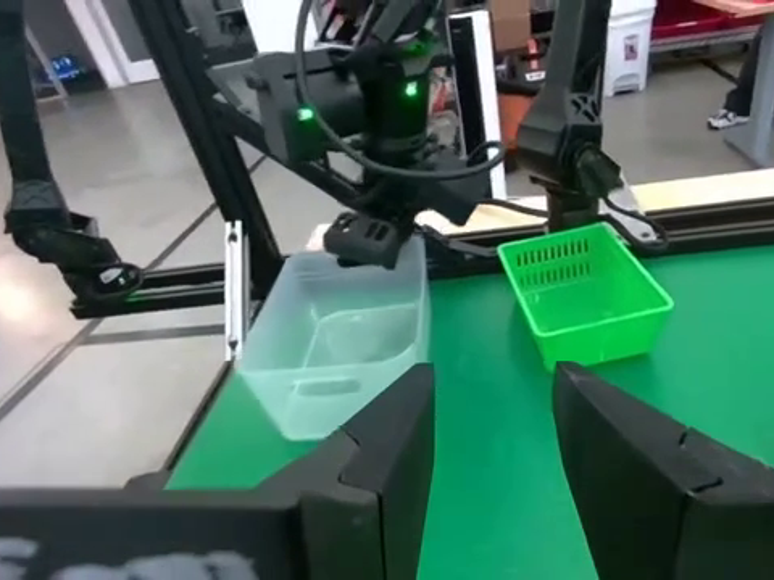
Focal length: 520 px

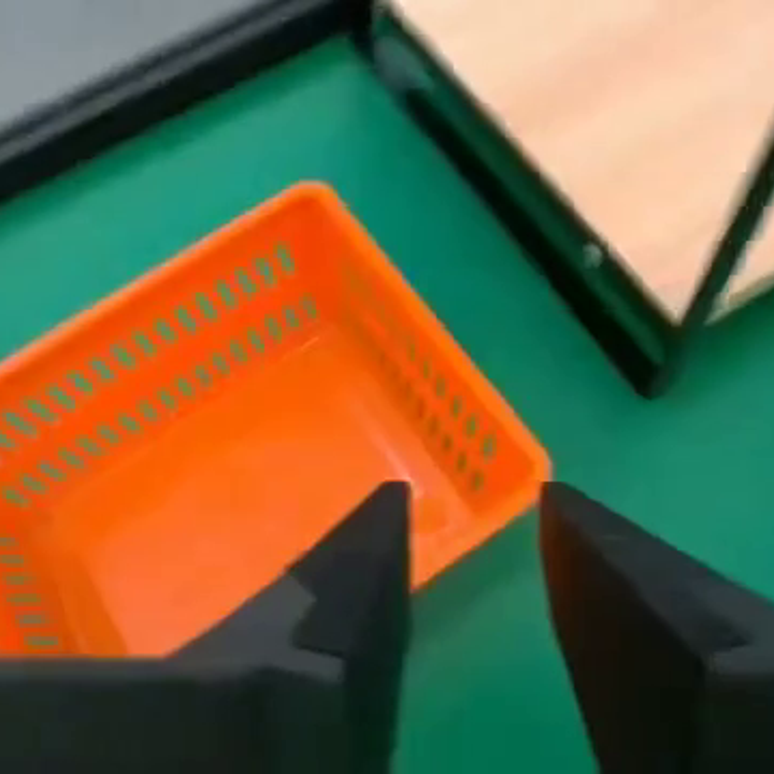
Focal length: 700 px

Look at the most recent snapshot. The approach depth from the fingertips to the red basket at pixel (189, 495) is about 109mm.
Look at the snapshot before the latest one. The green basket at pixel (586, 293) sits 436mm from the gripper's fingertips.
